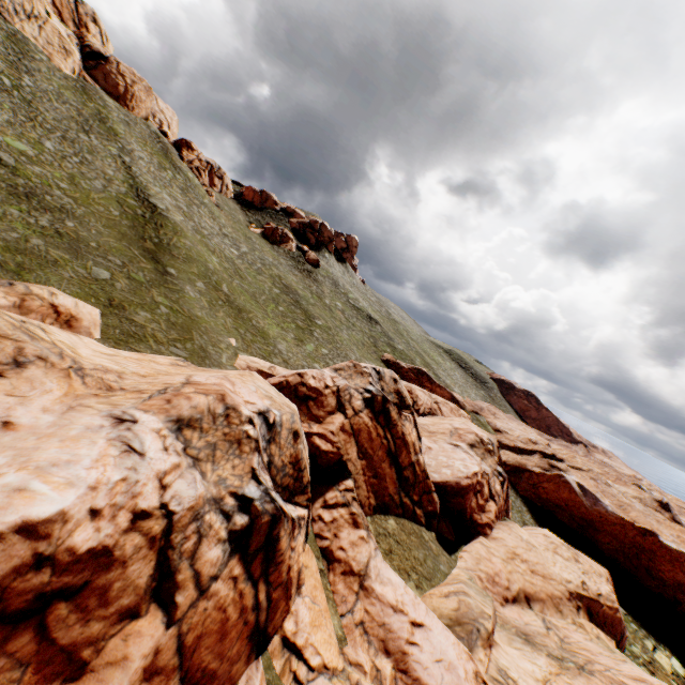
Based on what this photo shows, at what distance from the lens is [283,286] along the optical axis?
4969cm

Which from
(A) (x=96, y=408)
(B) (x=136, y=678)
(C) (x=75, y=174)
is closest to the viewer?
(B) (x=136, y=678)

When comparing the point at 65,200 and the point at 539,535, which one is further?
the point at 539,535

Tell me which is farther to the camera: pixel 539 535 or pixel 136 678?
pixel 539 535

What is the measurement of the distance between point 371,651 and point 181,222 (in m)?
39.8

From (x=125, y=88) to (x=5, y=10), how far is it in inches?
508

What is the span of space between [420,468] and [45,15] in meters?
70.0

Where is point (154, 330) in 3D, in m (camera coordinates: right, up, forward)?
(-12.90, 0.85, 23.52)

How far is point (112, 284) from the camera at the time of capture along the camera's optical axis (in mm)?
24109

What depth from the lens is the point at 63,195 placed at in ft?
89.8

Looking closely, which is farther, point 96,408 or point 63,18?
point 63,18

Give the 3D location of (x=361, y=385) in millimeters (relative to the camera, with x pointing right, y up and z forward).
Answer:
(1498, -3467, 27391)

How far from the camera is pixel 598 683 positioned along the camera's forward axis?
19203 mm

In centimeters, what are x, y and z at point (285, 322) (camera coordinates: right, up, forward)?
(-678, 235, 4056)

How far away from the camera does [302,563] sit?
15.5 meters

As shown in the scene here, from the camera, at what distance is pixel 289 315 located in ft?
141

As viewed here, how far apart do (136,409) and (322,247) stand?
213 ft

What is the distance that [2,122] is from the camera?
90.6ft

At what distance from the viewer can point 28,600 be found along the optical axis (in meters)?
7.03

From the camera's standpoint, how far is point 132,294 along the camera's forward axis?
968 inches

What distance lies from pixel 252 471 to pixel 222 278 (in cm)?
2733

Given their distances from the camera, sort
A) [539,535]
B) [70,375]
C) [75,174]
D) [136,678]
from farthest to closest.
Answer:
1. [539,535]
2. [75,174]
3. [70,375]
4. [136,678]

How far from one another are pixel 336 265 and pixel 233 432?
65.2 metres
